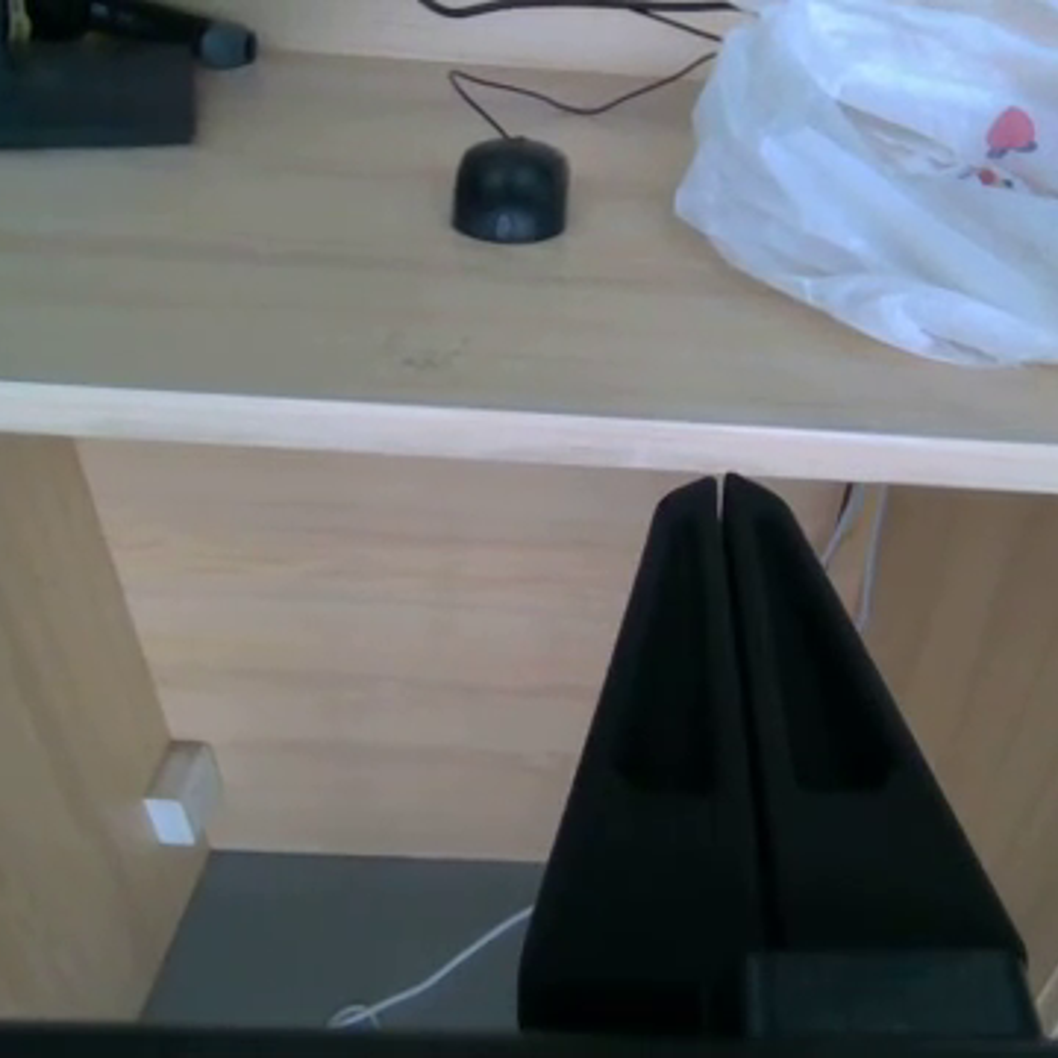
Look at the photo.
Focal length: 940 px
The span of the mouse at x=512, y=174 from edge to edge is 5 cm.
